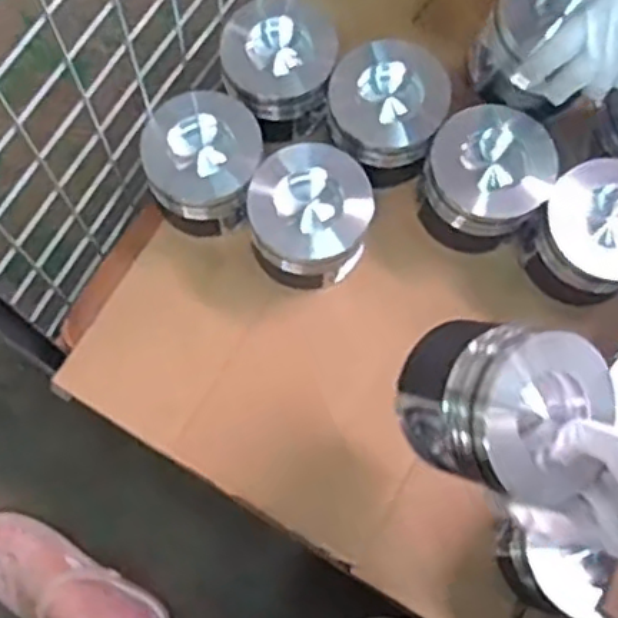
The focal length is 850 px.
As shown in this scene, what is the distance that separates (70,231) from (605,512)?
500 mm

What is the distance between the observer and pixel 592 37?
2.193 ft

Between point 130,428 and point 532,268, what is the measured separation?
0.415m

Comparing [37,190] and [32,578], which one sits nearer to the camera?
[37,190]

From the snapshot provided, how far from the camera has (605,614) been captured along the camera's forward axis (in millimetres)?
669

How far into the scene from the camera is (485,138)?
777mm

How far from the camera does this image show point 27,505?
0.989m

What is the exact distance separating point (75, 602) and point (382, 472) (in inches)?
13.65

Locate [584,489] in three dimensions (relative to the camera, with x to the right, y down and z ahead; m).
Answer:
(0.181, 0.120, 0.580)

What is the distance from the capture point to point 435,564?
0.772 metres

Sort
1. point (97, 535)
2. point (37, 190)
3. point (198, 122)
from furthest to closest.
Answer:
point (97, 535), point (198, 122), point (37, 190)

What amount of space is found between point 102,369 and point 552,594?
0.446 m

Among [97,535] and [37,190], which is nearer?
[37,190]

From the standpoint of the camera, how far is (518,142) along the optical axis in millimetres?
790

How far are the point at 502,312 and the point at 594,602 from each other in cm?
26.7

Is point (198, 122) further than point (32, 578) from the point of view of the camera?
No

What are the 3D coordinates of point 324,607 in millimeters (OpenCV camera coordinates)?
(15, 327, 942)

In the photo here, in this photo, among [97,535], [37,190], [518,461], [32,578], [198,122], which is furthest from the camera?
[97,535]

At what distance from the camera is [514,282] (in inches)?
32.70

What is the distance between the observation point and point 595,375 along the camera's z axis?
0.589 meters

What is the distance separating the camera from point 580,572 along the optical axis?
0.701m

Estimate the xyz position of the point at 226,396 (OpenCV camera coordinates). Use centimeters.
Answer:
(-8.0, 8.5, 81.5)

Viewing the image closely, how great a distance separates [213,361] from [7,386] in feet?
1.046
